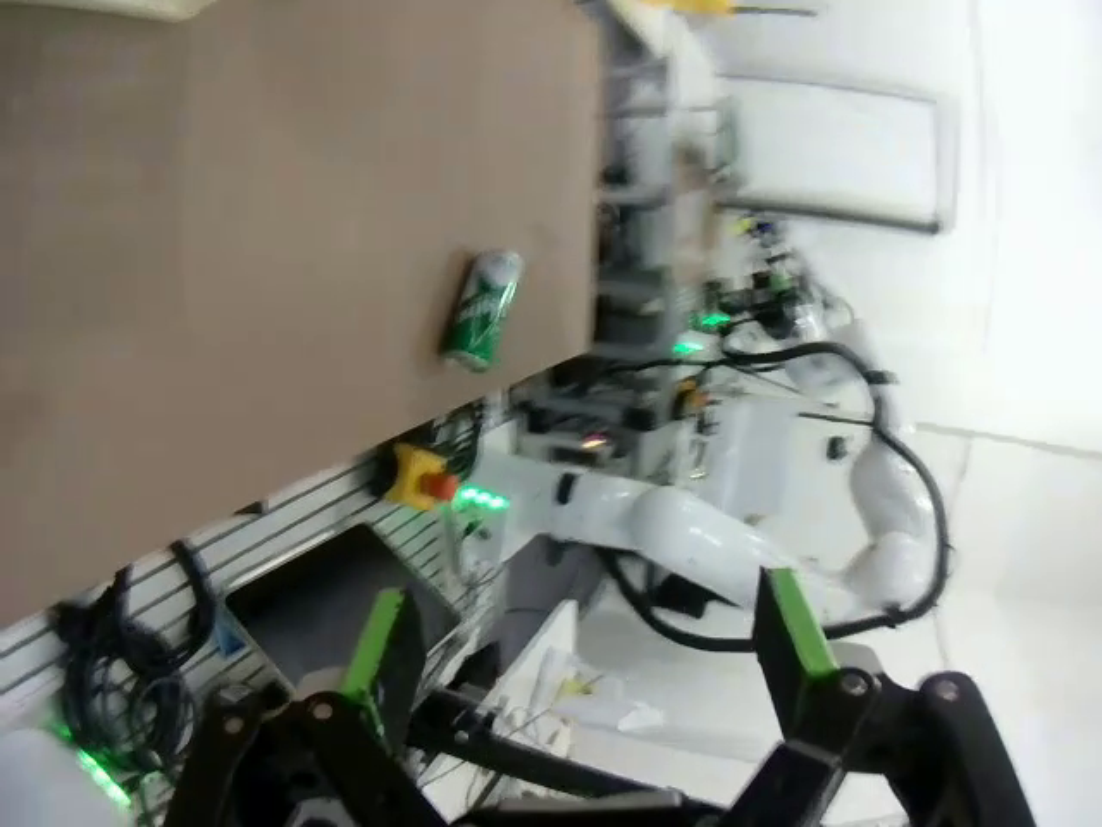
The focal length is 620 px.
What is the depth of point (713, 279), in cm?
318.4
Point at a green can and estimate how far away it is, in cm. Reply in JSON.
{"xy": [495, 274], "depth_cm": 66.0}
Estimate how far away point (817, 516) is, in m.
4.238
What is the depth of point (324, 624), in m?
0.611
